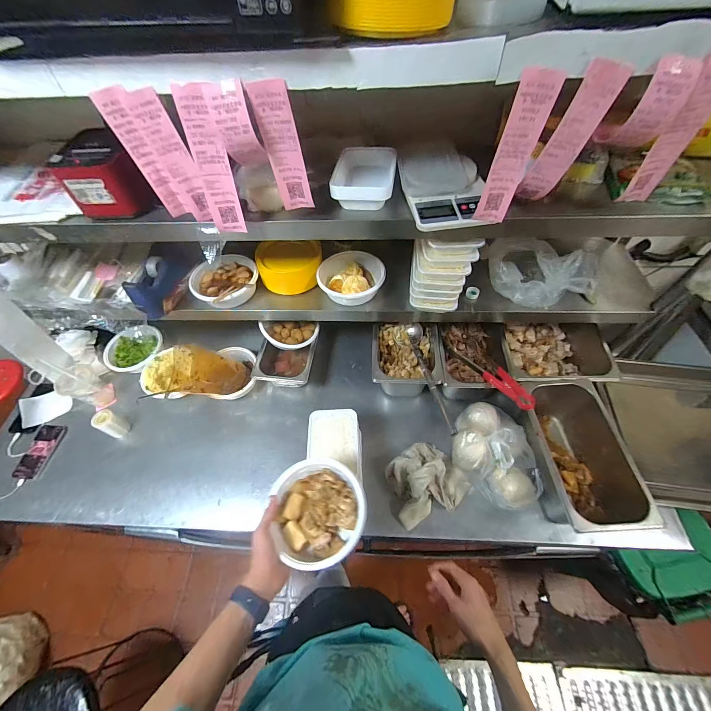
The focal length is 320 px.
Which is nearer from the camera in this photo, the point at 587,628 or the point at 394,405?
the point at 394,405

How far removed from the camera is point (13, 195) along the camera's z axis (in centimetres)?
65.1

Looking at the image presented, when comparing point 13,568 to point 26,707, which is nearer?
point 26,707

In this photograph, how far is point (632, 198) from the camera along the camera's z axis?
0.538 metres

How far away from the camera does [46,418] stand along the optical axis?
3.036 feet

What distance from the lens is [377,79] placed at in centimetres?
41.2

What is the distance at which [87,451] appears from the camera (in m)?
0.868

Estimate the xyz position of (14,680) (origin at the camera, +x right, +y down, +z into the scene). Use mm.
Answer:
(-1128, 1074, 1053)

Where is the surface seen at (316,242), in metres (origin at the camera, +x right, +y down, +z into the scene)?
(-0.103, -0.296, 0.833)

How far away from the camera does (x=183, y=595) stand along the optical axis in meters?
1.297

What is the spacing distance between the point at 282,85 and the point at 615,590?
155.4 cm

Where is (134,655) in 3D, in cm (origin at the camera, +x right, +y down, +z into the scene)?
(-83.4, 113.2, 120.2)

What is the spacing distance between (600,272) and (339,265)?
71.8cm

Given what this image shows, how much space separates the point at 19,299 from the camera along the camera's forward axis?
2.649 feet

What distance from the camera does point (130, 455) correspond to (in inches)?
34.11

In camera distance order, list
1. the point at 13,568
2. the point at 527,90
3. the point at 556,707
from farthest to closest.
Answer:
the point at 13,568, the point at 556,707, the point at 527,90

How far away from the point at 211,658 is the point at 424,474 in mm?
490

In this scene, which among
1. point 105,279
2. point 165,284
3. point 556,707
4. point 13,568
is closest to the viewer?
point 165,284

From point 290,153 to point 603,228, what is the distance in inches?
33.04

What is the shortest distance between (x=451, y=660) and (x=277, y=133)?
1713mm

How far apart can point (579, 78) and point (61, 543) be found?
2244 millimetres

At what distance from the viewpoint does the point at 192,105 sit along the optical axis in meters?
0.452

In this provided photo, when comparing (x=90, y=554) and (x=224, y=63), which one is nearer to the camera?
(x=224, y=63)
